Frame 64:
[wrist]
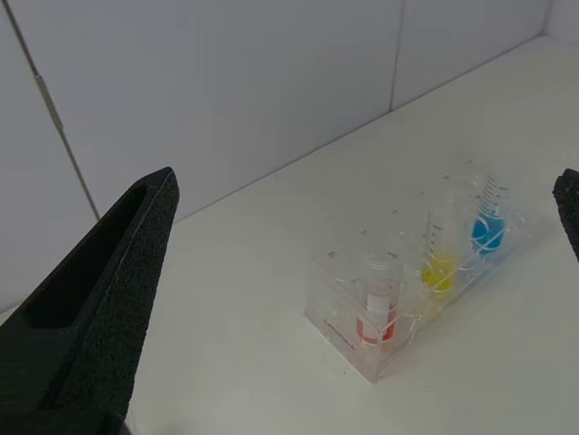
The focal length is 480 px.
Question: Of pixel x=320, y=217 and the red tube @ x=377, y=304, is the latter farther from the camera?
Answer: no

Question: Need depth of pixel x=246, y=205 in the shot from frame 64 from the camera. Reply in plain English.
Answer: Somewhere near 53.8 cm.

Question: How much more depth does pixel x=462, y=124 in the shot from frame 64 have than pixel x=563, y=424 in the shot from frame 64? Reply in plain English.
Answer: About 26.9 cm further away.

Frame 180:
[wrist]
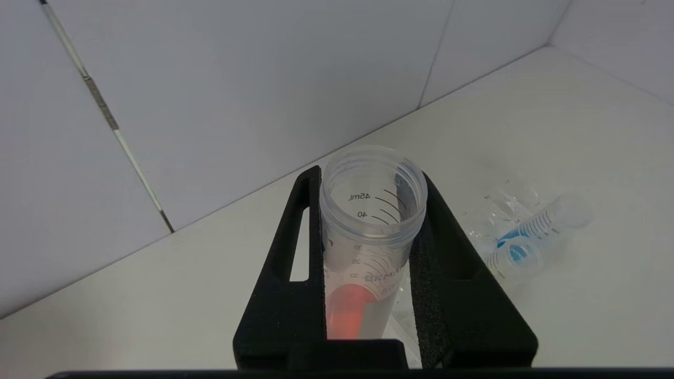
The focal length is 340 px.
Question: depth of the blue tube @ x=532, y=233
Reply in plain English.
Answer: Close to 31.9 cm.

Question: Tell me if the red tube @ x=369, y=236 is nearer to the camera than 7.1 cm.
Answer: no

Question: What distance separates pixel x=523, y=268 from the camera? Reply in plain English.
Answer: 37.4 cm.

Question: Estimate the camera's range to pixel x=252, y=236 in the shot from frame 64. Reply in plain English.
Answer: I'd estimate 50.7 cm.

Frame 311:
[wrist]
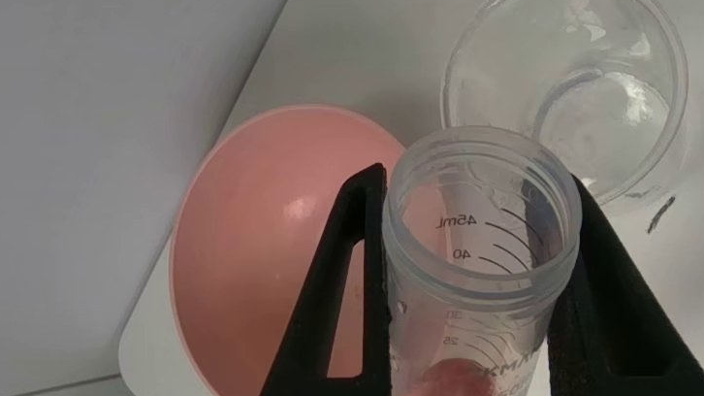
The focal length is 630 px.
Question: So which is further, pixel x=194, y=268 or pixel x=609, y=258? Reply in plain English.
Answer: Pixel x=194, y=268, it's more distant.

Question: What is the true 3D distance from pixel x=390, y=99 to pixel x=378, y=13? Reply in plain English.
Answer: Looks like 5.1 cm.

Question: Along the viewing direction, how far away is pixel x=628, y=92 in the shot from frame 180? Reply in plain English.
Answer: Around 60.7 cm.

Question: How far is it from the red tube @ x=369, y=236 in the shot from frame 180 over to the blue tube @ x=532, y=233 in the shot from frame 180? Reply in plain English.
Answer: Straight line: 28.8 cm.

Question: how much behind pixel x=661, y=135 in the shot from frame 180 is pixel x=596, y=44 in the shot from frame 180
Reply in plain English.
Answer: Around 9.8 cm, I think.

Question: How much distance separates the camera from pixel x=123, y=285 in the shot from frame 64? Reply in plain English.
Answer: 9.1 cm.

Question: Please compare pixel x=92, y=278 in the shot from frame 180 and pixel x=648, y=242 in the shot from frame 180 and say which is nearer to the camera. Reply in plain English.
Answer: Pixel x=92, y=278 in the shot from frame 180 is closest.

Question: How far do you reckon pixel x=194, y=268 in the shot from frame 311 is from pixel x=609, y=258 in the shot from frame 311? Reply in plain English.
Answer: Approximately 26.4 cm.

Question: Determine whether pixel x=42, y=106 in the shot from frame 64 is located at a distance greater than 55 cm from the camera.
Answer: no

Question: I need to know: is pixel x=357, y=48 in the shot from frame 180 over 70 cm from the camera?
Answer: no

